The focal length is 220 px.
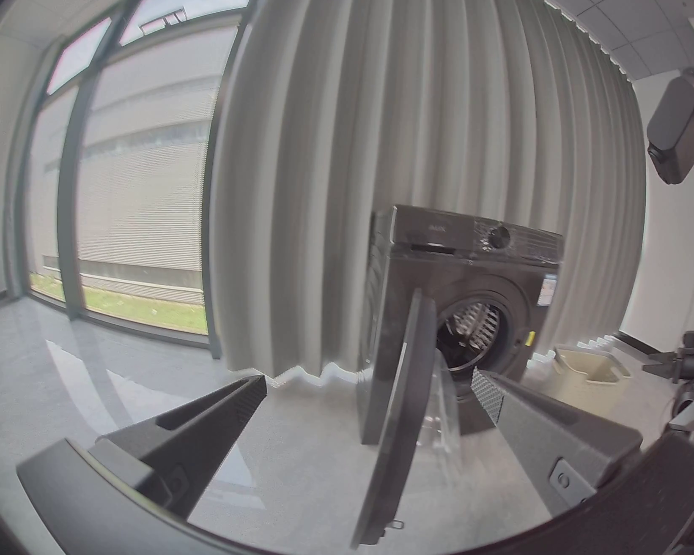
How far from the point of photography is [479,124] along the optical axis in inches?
31.64

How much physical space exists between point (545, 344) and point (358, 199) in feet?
5.194

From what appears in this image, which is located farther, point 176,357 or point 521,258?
point 176,357

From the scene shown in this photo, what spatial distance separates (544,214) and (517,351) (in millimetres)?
861

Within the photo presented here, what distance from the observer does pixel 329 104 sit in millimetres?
727

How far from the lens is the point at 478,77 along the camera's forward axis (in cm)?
71.2

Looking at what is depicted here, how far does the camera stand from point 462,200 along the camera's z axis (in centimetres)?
88.9

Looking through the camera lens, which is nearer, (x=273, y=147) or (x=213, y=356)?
(x=273, y=147)

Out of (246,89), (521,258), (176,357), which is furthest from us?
(176,357)

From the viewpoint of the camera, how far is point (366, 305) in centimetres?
86.8

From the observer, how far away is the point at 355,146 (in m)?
0.814

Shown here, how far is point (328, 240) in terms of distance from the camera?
2.903 feet

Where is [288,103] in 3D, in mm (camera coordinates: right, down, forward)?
(-242, -681, 709)

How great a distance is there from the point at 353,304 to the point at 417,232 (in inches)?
21.50

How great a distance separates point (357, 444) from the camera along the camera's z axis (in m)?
0.715

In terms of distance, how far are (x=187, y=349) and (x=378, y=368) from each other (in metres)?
1.193

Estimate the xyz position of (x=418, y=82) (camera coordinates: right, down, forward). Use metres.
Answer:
(0.312, -0.883, 0.742)

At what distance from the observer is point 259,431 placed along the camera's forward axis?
2.372 feet

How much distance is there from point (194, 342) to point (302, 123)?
4.313ft

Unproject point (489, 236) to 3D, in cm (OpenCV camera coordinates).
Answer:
(36.9, -10.3, 49.4)

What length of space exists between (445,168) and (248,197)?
0.887 meters

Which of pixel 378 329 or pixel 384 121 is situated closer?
pixel 378 329

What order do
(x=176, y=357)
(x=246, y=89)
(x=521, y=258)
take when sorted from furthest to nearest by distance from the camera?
(x=176, y=357) > (x=246, y=89) > (x=521, y=258)
